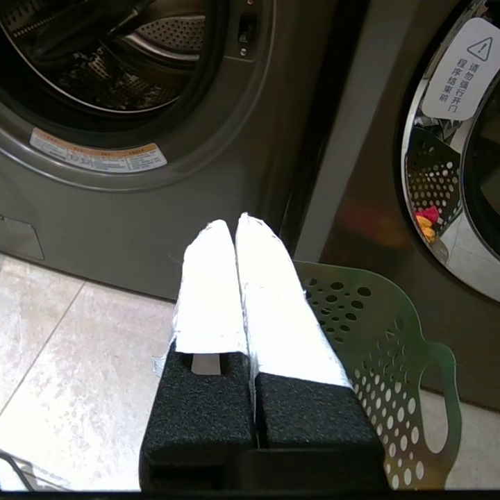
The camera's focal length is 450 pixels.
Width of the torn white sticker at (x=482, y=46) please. around 5.3 cm
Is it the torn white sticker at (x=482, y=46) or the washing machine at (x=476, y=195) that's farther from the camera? the washing machine
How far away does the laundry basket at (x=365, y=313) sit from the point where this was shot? around 68.0 cm
